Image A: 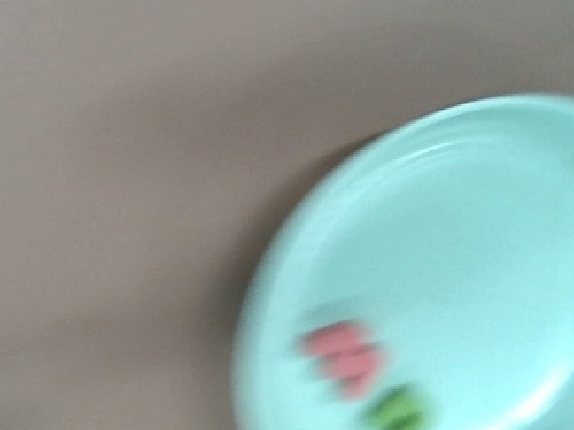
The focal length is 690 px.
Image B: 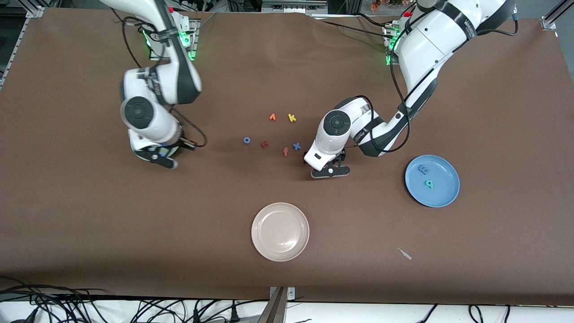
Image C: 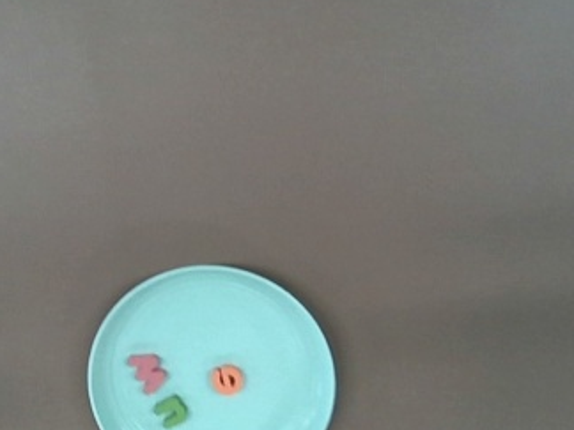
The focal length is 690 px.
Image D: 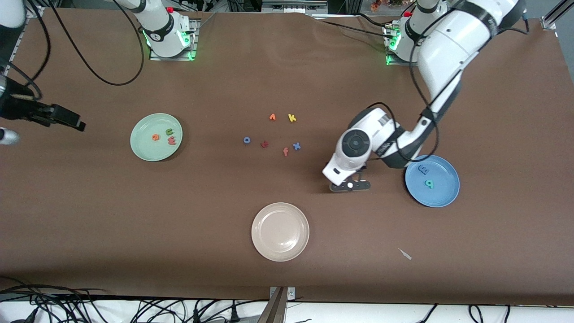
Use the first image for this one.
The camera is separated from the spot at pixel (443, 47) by 27.2cm.
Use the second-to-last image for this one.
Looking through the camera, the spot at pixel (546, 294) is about 56.2cm away.
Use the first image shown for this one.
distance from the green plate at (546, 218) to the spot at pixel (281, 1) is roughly 13.9cm
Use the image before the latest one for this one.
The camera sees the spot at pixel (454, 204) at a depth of 54.9cm.
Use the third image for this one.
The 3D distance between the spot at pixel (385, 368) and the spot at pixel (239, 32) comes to 29.1cm.
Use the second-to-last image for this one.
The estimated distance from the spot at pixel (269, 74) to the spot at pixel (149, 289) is 19.0cm.
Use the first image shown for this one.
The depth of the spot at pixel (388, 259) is 27.9cm.
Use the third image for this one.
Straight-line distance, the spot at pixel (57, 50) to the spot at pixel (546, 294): 42.6cm.
